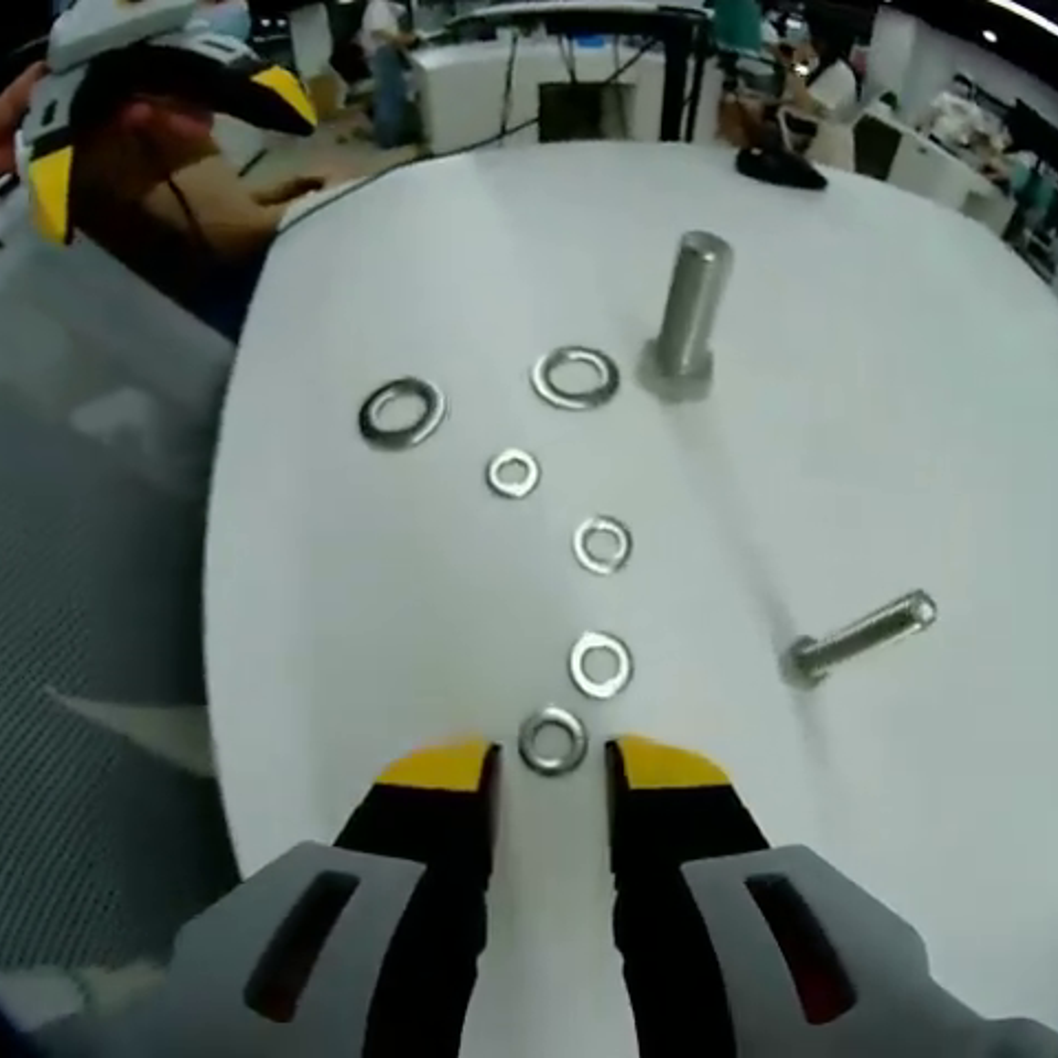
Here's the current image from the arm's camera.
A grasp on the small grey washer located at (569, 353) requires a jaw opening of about 4 cm.
